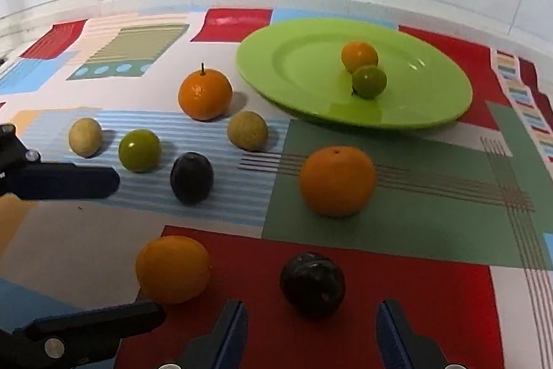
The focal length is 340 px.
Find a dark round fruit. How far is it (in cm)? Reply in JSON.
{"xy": [311, 280], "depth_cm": 13.8}
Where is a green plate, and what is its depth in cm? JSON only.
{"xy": [289, 60], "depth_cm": 29.8}
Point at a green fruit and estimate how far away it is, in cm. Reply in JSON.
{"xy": [139, 148], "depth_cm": 18.9}
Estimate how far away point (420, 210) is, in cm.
20.1
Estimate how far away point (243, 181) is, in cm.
20.3
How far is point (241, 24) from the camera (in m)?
0.356
